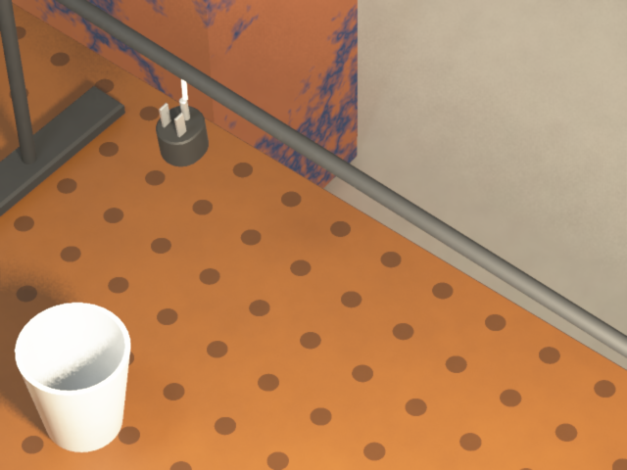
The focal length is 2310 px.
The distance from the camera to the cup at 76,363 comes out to 1.47 m.
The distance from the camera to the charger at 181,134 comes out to 1.41 m.
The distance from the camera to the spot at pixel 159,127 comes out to 1.41 m.
